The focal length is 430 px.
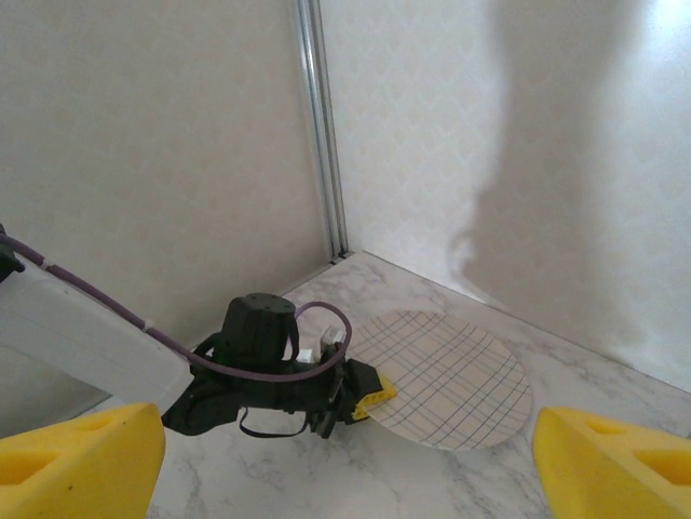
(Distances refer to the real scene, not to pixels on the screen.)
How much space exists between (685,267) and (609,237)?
0.266 ft

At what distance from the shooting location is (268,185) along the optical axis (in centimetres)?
79.8

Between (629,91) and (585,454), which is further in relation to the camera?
(629,91)

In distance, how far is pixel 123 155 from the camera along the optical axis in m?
0.602

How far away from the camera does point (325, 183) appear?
2.856ft

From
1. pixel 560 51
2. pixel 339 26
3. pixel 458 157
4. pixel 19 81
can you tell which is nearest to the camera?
pixel 560 51

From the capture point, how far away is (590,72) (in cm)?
45.1

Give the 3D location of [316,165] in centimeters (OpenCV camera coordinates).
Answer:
(-5.7, -19.5, 85.6)

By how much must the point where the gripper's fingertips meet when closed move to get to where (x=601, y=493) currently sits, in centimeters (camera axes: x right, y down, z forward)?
(4.2, 0.2, -2.3)

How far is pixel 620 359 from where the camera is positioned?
579mm

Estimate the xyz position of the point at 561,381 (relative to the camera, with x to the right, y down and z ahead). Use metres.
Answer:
(0.291, 0.158, 0.566)

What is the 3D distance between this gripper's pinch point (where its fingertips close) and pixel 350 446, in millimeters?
466

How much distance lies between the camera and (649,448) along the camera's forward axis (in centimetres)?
7.0

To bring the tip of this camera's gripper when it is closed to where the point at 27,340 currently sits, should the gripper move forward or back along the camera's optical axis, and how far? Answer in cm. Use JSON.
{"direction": "forward", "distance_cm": 19.3}

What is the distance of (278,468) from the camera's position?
0.505m

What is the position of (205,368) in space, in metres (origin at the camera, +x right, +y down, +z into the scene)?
(-0.132, 0.099, 0.400)

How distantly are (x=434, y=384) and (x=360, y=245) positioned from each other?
0.416 m

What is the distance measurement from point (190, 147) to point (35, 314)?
443 millimetres

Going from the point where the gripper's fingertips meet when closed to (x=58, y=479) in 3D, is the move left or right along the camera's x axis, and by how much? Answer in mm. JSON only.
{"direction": "left", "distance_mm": 43}

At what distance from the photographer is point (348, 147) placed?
2.646 ft

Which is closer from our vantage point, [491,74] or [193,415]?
[193,415]

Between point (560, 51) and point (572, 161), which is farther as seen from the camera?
point (572, 161)

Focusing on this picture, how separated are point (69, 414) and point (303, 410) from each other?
0.411 m

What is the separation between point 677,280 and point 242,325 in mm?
486

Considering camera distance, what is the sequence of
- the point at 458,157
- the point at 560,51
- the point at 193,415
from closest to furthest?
the point at 193,415
the point at 560,51
the point at 458,157

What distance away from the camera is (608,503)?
0.068 m

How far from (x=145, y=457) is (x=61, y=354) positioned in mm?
274
